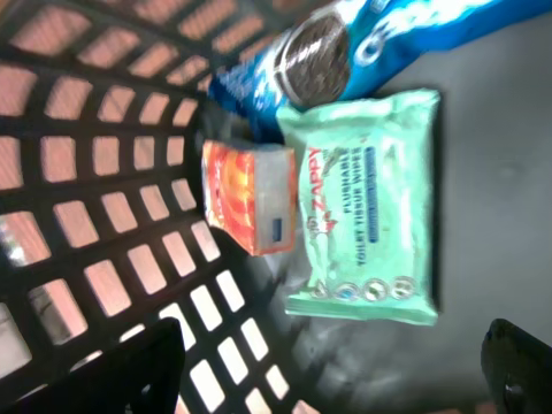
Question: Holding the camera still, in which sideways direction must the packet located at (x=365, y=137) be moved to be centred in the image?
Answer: left

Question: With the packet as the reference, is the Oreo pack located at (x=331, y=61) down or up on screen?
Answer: up

